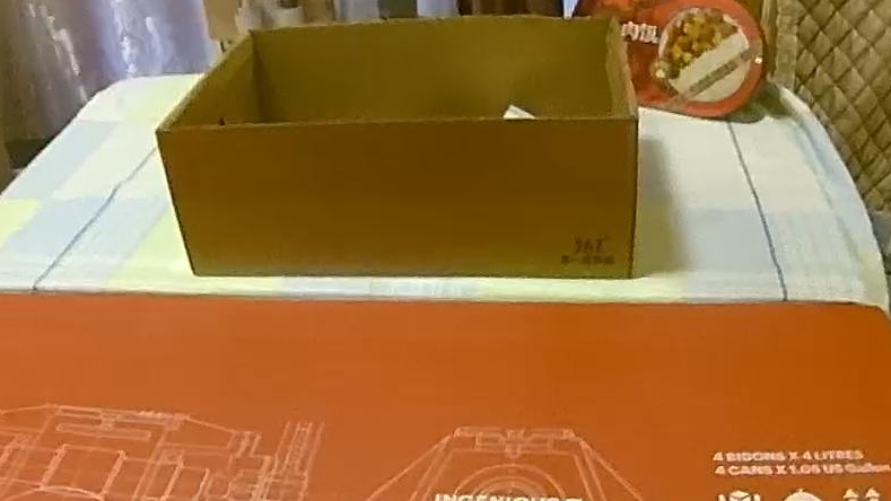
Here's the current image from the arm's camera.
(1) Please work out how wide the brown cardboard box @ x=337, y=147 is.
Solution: The brown cardboard box @ x=337, y=147: about 32.5 centimeters.
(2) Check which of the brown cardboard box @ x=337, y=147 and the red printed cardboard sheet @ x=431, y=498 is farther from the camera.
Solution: The brown cardboard box, it's more distant.
